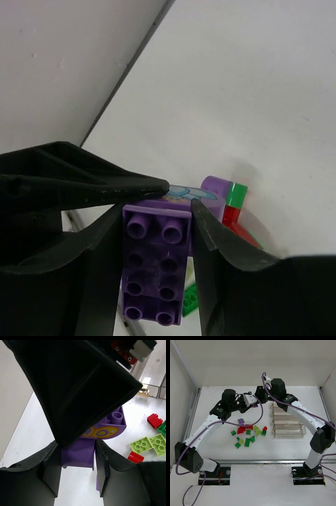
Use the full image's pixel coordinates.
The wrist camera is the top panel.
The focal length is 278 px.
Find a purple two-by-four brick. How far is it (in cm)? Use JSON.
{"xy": [157, 269], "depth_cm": 13.0}
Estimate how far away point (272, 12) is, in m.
0.442
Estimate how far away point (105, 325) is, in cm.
9.3
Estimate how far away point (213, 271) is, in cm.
7.1
